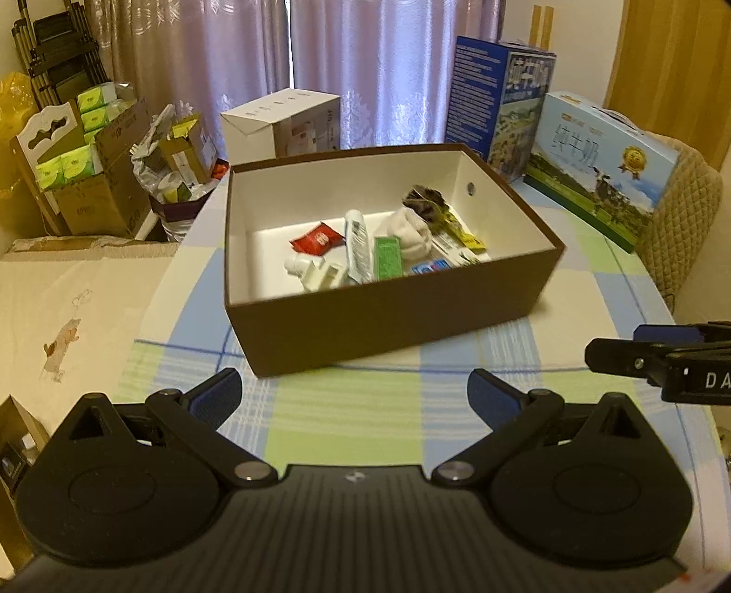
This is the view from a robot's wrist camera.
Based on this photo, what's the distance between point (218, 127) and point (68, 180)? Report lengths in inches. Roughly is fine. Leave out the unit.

32

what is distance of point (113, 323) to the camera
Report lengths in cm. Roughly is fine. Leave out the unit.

69

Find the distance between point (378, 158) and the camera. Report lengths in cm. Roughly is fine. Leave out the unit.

45

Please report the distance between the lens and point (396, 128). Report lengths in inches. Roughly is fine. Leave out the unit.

55

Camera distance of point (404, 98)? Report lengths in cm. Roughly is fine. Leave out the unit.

128

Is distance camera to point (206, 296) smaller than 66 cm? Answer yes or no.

Yes

